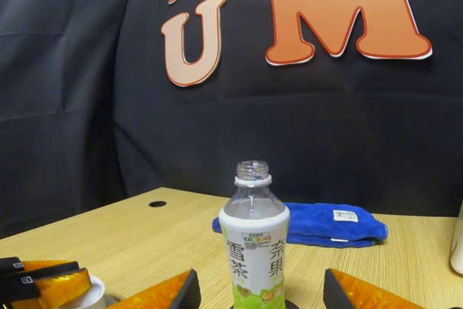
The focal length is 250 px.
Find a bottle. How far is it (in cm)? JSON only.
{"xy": [254, 214], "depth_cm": 17.1}
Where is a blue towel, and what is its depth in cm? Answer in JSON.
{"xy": [337, 226], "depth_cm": 41.0}
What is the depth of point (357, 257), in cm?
34.7
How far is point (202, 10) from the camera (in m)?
0.564
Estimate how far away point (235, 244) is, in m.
0.171
